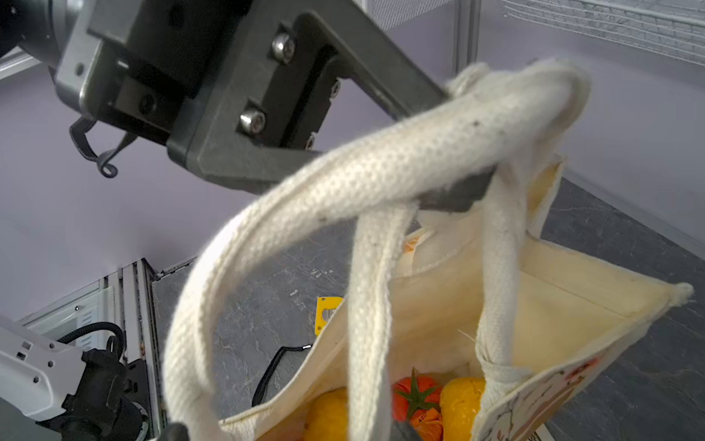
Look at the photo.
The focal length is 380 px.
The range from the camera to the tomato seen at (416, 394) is 0.406 meters.
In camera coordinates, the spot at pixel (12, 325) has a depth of 0.304 meters.
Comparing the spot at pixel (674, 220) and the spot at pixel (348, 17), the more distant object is the spot at pixel (674, 220).
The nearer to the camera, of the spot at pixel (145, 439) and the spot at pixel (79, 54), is the spot at pixel (79, 54).
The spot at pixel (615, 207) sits 0.634 meters from the camera.
